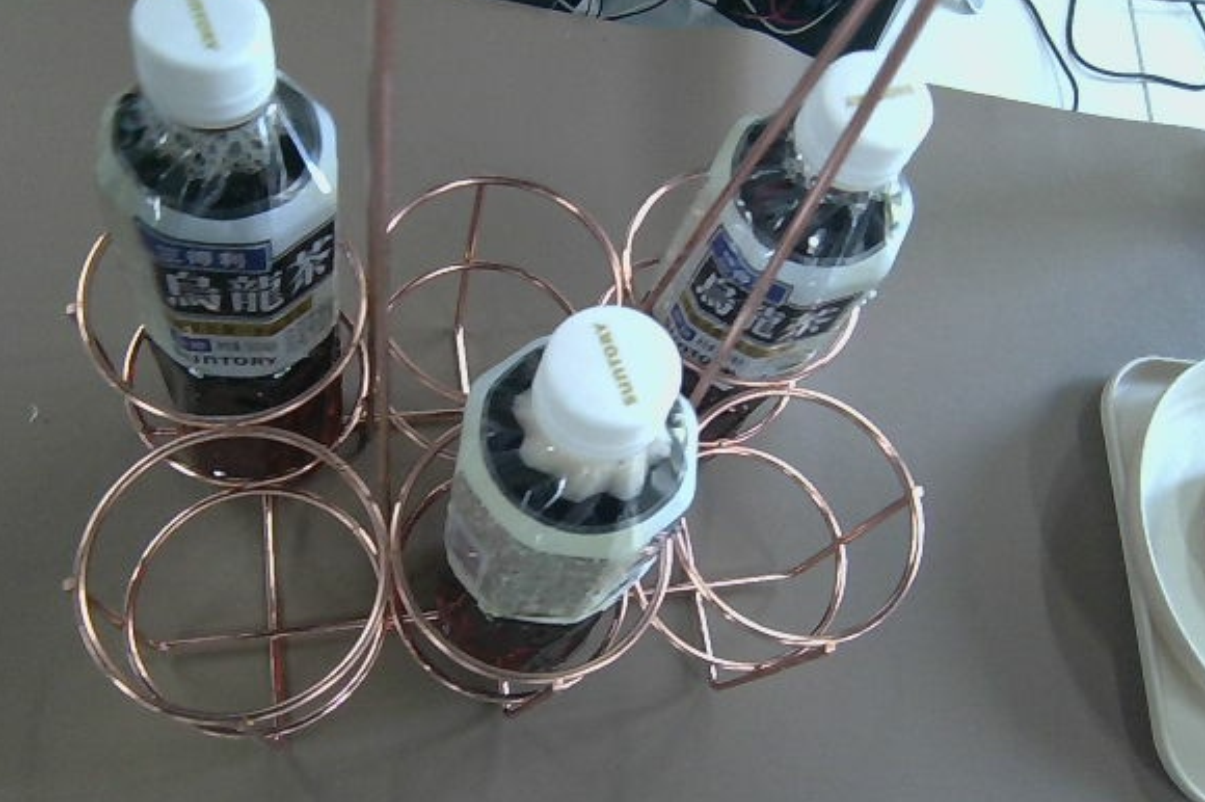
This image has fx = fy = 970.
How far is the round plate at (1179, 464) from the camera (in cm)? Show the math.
Physical span ≈ 12.8 cm
Edges: (1177, 381), (1177, 651)
Apparent span = 651 - 381 = 270 px
Depth = focal length * physical span / apparent span = 970 * 12.8 / 270 = 46.0 cm
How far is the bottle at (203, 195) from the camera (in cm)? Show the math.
Physical span ≈ 5.7 cm
Edges: (103, 198), (335, 193)
Apparent span = sqrt((335 - 103)^2 + (198 - 193)^2) = 232 px
Depth = focal length * physical span / apparent span = 970 * 5.7 / 232 = 23.8 cm
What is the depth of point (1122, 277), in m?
0.52
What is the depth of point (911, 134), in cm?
24.1
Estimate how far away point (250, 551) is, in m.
0.39
